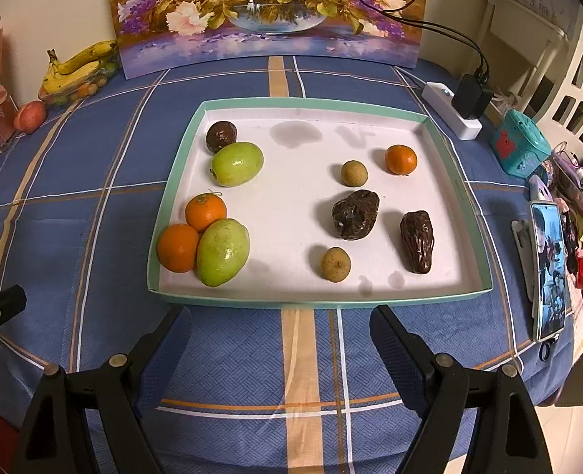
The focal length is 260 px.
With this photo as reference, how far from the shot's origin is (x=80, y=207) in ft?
0.741

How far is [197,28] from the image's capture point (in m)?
0.314

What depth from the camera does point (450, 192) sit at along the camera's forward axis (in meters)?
0.244

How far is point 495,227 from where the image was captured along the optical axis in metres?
0.238

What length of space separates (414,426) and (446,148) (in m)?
0.284

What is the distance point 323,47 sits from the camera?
1.211ft

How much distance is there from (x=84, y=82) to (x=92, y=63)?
44 mm

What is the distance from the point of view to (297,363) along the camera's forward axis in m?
0.173

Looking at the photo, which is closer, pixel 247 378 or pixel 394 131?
pixel 247 378

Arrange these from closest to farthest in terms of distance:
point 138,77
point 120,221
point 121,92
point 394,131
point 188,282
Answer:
point 188,282, point 120,221, point 394,131, point 121,92, point 138,77

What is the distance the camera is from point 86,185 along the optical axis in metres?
0.240

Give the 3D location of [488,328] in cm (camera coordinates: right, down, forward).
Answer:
(19.6, 8.9, 18.5)

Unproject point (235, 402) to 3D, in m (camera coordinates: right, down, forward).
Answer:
(-0.039, 0.120, 0.155)

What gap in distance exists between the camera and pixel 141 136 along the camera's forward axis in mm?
275

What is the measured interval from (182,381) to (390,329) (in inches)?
6.19

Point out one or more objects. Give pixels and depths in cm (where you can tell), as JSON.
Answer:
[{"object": "phone", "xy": [549, 269]}, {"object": "dark round fruit", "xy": [220, 136], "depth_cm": 23.6}, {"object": "larger green fruit", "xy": [223, 252], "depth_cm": 17.4}, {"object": "flower painting", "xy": [268, 6]}]

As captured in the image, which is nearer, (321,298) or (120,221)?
(321,298)

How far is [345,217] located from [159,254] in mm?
147
